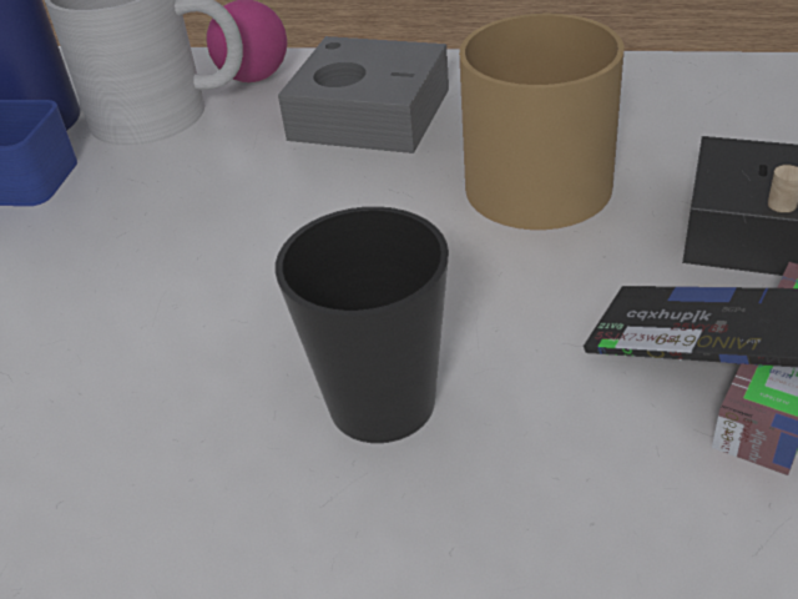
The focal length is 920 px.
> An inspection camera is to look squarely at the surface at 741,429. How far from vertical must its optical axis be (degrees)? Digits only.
90
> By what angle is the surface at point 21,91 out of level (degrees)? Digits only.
90
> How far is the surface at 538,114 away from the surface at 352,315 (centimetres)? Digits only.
17.8
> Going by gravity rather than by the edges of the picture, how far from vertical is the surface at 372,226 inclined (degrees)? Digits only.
7
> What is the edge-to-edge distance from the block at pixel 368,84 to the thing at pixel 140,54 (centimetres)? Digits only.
4.1
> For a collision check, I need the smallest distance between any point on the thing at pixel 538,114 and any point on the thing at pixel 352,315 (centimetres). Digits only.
10.9
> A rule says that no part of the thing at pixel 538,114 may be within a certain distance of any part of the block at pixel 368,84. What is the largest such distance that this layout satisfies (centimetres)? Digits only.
4.3
